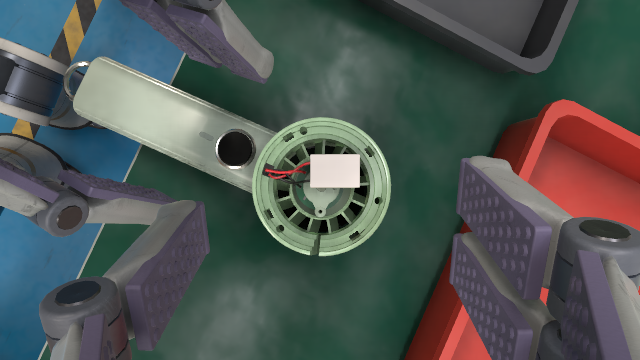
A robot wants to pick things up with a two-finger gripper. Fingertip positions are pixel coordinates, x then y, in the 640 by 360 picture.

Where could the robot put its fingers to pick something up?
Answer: [[298, 266], [328, 102]]

